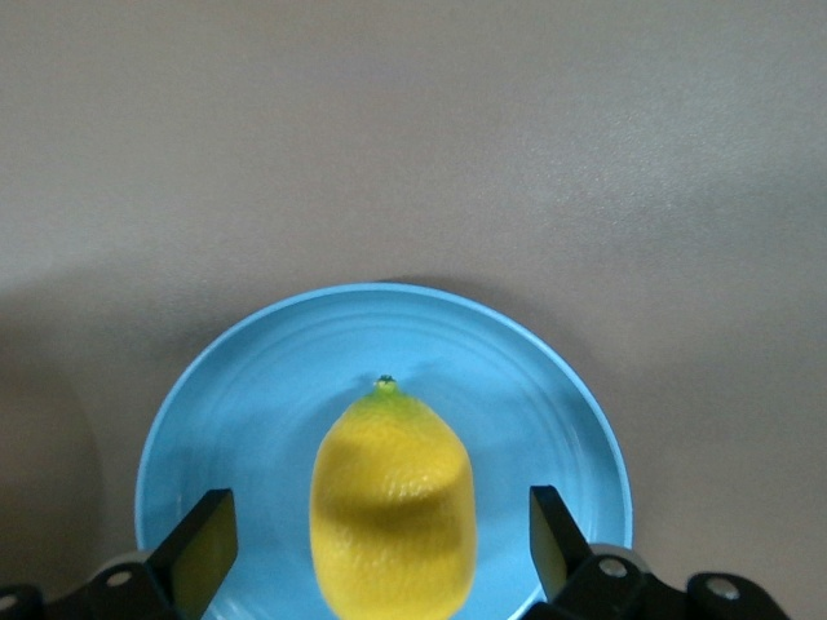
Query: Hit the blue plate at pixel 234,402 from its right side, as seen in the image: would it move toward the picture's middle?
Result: No
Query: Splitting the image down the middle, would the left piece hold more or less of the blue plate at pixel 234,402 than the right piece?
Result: More
